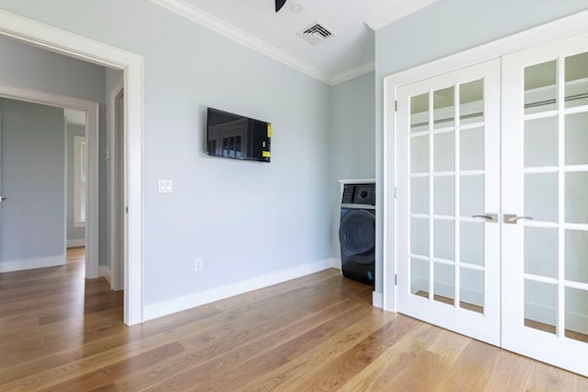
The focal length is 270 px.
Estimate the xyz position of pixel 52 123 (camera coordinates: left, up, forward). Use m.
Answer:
(3.49, 1.06, 4.04)

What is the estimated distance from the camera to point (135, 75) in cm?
218

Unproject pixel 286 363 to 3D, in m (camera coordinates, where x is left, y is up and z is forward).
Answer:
(0.04, -1.03, 1.69)

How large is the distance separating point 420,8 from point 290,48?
1.40m

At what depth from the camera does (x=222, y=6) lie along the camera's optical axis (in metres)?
2.39

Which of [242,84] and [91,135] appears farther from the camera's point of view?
[91,135]

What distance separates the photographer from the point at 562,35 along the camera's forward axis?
5.14ft

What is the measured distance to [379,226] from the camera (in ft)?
8.29

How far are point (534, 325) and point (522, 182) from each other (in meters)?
0.93

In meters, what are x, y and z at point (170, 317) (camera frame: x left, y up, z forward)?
(1.02, -1.02, 2.32)

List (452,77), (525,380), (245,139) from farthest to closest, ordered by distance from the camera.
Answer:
(245,139), (452,77), (525,380)

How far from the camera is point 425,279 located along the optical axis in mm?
2228

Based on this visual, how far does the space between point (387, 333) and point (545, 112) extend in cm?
184

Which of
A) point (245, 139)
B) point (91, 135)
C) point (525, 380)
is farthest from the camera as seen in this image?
point (91, 135)

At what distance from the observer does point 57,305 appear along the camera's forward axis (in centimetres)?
259

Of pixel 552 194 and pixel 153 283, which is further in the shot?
pixel 153 283

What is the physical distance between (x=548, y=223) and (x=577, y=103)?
75 centimetres

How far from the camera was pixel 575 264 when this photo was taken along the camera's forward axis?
162cm

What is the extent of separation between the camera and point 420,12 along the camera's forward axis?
2.22m

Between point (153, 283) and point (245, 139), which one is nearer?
point (153, 283)

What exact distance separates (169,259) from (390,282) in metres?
1.95

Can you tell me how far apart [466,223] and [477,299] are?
0.57 m

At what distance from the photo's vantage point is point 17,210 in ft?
12.4
